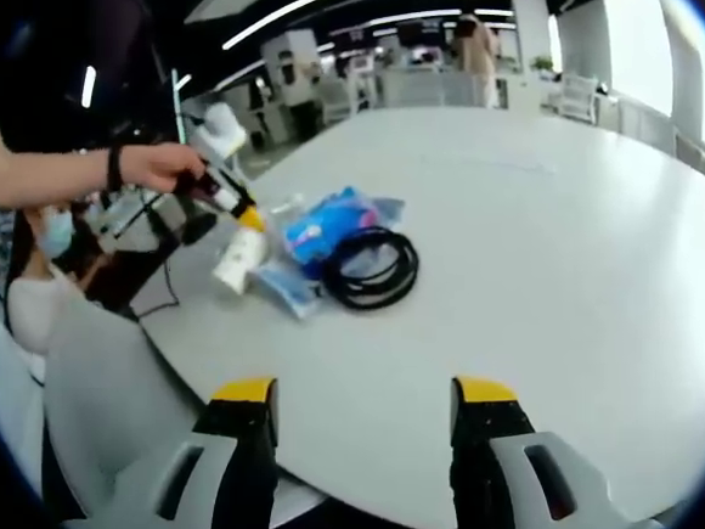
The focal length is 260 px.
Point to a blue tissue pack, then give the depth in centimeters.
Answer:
(325, 229), 34.7 centimeters

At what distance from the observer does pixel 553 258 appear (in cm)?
24.4

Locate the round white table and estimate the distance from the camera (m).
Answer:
(562, 223), 0.279 m

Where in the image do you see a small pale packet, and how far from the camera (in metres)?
[285, 283], 0.302 metres

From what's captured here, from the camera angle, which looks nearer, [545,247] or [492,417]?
[492,417]

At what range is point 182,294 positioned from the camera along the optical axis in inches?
14.47

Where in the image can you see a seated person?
[40,308]

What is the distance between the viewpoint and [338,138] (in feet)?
2.533

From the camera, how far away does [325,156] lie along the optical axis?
0.655 meters

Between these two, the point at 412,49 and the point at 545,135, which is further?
the point at 412,49

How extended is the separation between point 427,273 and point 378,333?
92 mm

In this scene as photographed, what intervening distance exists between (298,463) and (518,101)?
333.8cm

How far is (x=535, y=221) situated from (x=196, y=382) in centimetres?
48.8

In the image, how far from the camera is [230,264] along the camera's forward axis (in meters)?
0.303

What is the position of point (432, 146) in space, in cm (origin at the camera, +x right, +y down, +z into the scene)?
(19.0, -28.2, 55.2)

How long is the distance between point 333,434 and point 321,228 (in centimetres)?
25.5

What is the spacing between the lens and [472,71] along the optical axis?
70.85 inches

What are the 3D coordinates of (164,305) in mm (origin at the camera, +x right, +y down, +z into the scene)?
(-327, 72, 358)

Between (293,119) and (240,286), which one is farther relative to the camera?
(293,119)

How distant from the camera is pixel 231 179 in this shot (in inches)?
14.11

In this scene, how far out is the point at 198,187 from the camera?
0.317m

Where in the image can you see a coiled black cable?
(372, 270)
